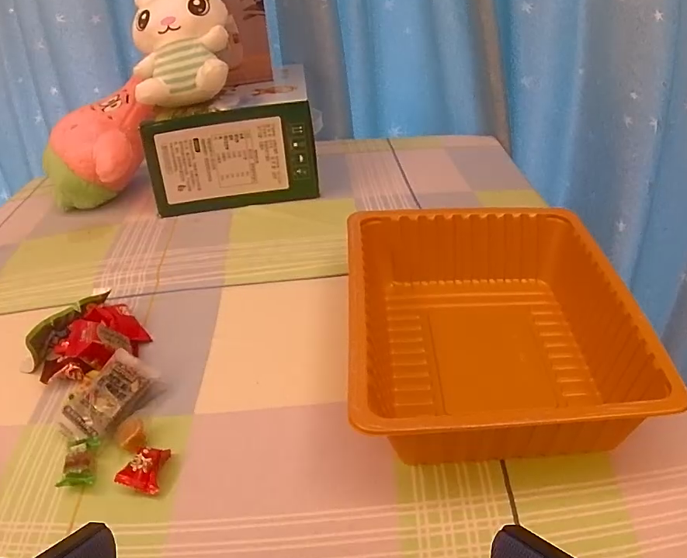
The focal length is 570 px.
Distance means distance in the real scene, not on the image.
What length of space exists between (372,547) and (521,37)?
0.827 meters

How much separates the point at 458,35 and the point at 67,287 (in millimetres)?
699

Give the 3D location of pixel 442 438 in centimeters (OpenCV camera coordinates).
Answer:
(6.0, 9.4, 33.8)

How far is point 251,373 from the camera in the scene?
1.513 ft

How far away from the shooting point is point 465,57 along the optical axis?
35.34 inches

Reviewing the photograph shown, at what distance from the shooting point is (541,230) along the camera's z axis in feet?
1.756

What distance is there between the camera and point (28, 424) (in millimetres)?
424

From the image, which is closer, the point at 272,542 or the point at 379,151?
the point at 272,542

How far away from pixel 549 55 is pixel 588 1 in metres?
0.120

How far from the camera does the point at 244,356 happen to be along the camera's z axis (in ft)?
1.576

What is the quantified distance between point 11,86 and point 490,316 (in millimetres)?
1143

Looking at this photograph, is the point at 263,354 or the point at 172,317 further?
the point at 172,317

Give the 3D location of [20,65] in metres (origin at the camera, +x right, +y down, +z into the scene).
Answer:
(-0.671, -0.494, 1.062)

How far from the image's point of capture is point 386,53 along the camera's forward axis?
97.1cm

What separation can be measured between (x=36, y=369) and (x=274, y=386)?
0.763 ft

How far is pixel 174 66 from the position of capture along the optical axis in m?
0.660

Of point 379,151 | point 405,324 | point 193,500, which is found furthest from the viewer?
point 379,151

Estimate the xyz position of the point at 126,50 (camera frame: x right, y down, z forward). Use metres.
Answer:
(-0.406, -0.465, 1.026)

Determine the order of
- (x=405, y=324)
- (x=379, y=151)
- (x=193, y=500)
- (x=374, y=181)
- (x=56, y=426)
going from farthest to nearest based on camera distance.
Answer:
1. (x=379, y=151)
2. (x=374, y=181)
3. (x=405, y=324)
4. (x=56, y=426)
5. (x=193, y=500)

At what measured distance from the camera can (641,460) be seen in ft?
1.168

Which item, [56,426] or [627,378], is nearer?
[627,378]

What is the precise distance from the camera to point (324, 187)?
759mm

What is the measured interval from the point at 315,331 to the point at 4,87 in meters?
1.070
